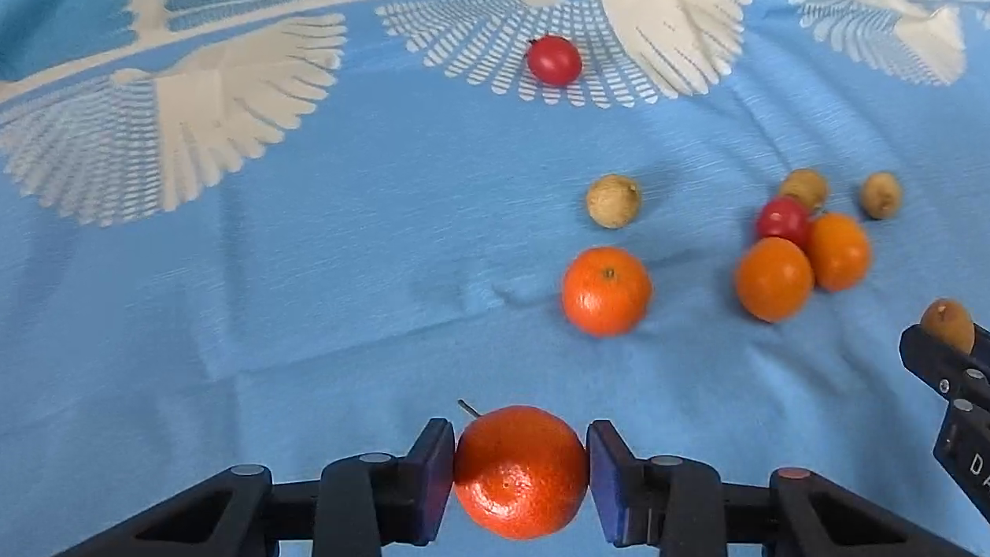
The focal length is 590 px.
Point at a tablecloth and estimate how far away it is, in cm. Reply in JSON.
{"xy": [226, 317], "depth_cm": 24.1}
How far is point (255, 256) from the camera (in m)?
0.259
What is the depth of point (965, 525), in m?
0.197
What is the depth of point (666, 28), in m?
0.352
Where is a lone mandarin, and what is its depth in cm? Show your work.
Pixel: (605, 290)
Opposite edges: (592, 335), (619, 248)
Apparent size = √((619 − 592)² + (335 − 248)²) = 91 px
Physical size ≈ 3.7 cm
Depth = focal length × physical size ÷ apparent size = 590 × 3.7 ÷ 91 = 24.0 cm
